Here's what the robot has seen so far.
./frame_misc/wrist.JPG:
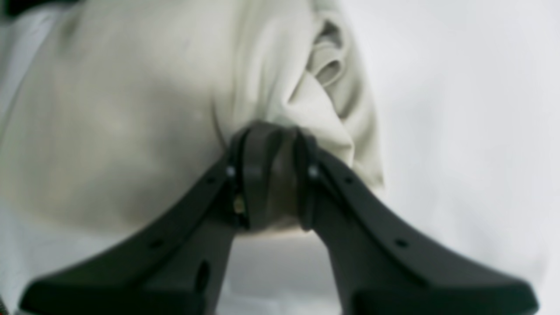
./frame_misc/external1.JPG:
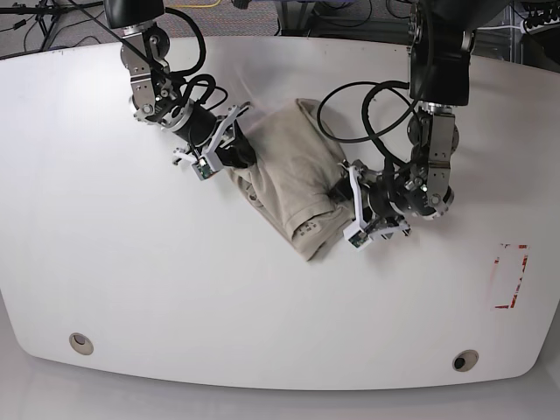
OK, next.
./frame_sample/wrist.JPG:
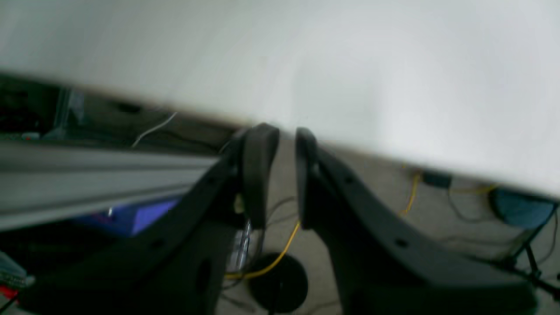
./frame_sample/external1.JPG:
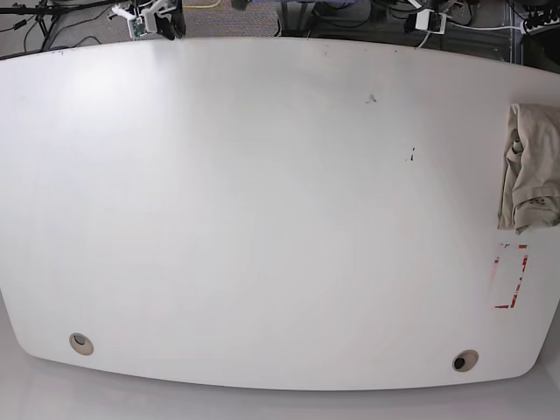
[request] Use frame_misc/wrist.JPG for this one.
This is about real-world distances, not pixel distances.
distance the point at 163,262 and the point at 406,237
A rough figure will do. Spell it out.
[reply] six centimetres
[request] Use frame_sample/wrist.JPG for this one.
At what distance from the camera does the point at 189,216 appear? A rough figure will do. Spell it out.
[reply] seven centimetres
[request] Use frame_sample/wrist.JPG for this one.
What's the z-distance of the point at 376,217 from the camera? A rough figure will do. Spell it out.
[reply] six centimetres
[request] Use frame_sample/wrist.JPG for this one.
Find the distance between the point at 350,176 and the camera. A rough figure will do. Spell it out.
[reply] eight centimetres
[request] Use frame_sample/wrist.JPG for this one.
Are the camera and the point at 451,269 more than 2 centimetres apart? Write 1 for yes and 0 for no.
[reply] 1
